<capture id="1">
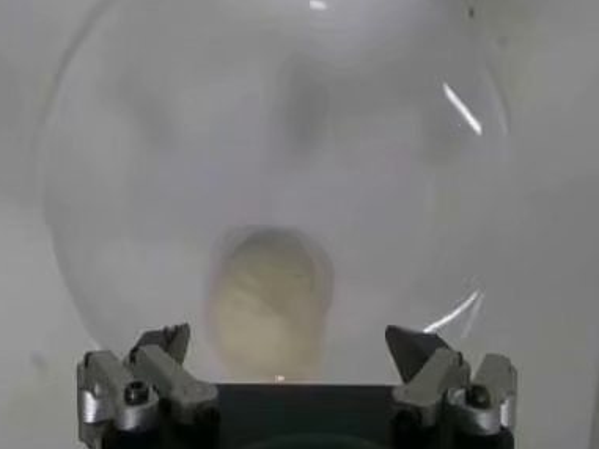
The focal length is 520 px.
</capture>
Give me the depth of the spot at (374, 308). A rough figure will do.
15 inches

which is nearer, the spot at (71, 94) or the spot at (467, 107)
the spot at (71, 94)

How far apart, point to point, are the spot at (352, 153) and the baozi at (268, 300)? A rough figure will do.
5 inches

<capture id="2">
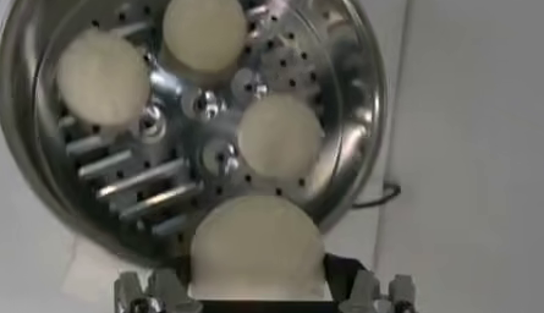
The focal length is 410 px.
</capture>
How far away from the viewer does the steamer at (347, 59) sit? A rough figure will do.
15 inches

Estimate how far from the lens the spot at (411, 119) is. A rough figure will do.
24 inches

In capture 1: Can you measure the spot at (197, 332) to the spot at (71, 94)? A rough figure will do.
7 inches

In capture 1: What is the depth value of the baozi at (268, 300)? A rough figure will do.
13 inches

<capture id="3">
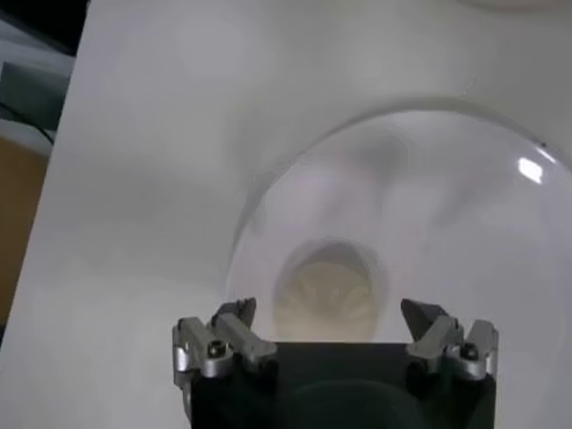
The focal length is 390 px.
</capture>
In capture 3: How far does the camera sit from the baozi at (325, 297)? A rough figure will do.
12 inches

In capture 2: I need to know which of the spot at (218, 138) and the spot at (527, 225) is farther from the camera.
the spot at (527, 225)

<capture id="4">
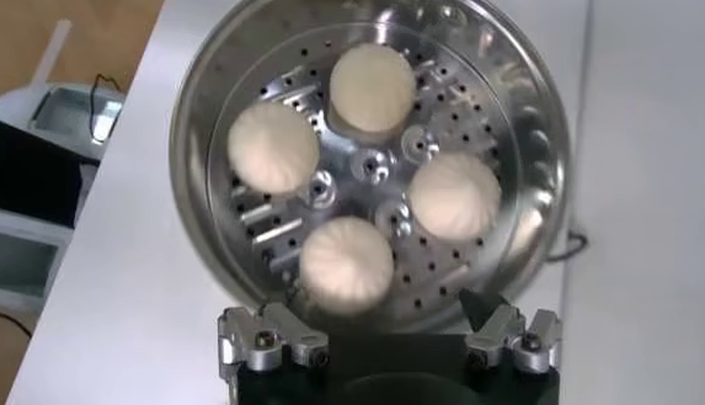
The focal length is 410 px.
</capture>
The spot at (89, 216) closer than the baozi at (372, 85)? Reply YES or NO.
NO

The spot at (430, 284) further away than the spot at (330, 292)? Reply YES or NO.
YES

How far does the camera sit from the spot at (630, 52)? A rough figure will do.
23 inches

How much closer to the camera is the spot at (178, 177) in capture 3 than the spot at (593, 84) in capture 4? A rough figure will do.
9 inches

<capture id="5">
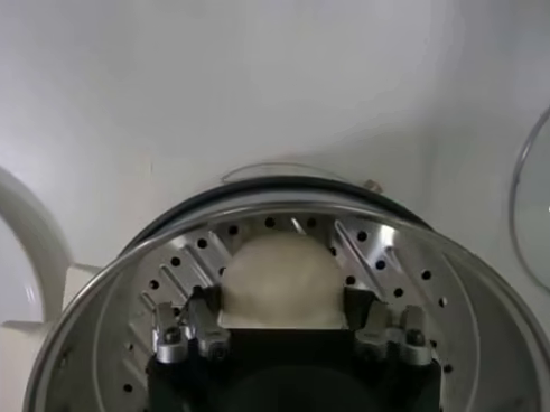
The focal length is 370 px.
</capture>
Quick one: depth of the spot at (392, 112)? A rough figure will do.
15 inches

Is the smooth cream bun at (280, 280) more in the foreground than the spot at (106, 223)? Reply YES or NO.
YES

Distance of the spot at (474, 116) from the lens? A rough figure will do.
15 inches

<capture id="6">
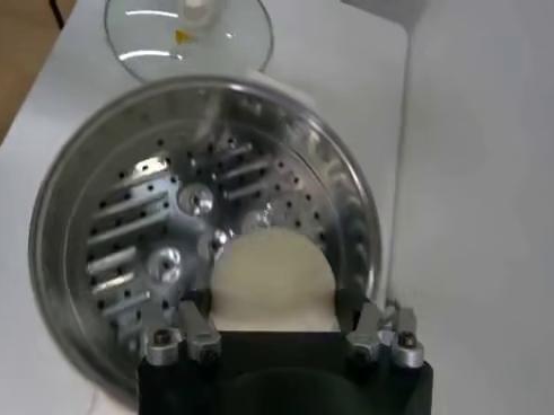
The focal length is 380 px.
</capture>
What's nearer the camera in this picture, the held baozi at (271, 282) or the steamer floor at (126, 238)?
the held baozi

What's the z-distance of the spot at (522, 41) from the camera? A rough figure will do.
18 inches

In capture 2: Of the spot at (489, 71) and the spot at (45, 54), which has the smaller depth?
the spot at (45, 54)

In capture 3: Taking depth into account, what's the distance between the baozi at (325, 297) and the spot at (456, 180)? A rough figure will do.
6 inches

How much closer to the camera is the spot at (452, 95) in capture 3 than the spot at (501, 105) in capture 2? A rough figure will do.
13 inches

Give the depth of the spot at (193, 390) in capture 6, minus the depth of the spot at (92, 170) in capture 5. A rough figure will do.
-10 inches

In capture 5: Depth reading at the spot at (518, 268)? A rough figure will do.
17 inches

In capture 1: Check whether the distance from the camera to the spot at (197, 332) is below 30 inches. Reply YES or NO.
YES

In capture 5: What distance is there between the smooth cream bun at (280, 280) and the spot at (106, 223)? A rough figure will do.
10 inches

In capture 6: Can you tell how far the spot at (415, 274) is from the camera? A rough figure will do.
21 inches

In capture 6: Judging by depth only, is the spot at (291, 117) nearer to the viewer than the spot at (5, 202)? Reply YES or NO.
YES

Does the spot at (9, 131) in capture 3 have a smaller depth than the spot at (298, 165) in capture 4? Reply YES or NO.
NO

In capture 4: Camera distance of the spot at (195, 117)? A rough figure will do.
12 inches

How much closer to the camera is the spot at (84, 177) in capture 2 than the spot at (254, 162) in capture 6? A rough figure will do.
3 inches

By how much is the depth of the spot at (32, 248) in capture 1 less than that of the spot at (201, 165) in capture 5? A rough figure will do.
2 inches

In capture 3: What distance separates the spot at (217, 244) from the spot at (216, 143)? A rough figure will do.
3 inches

